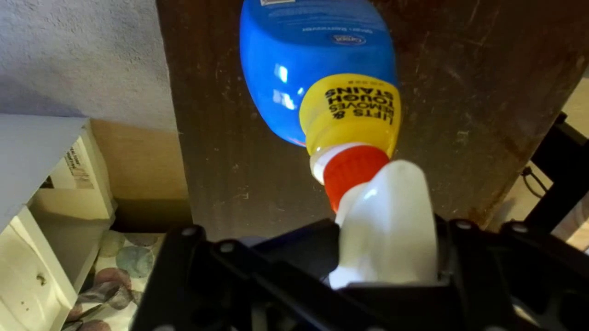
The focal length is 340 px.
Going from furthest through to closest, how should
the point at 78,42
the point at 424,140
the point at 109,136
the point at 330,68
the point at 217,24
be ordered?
the point at 109,136, the point at 78,42, the point at 424,140, the point at 217,24, the point at 330,68

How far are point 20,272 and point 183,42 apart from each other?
873mm

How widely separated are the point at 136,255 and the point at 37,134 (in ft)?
1.788

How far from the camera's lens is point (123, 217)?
1.513 m

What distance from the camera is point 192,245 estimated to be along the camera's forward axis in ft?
0.348

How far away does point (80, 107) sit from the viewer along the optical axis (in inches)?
46.39

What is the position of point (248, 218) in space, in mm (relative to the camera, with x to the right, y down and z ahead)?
(-72, 76, 502)

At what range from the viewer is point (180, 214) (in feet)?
5.008

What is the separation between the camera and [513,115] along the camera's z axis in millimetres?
423

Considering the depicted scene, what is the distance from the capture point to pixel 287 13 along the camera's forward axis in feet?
0.723

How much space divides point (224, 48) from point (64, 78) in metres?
1.046

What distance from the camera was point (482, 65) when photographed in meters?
0.378

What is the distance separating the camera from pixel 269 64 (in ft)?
0.690

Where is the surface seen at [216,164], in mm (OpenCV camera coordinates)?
(-103, -4, 434)

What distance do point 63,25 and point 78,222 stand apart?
2.472 feet

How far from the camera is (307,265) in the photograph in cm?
10.9

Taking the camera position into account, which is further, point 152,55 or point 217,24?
point 152,55

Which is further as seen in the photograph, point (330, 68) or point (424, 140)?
point (424, 140)

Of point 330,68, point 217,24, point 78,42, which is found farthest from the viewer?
point 78,42

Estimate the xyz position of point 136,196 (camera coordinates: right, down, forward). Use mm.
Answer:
(-689, 125, 1449)

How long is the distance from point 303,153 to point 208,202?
0.153 meters

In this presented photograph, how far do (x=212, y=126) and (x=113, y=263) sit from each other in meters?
1.128

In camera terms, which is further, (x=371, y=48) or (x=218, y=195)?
(x=218, y=195)
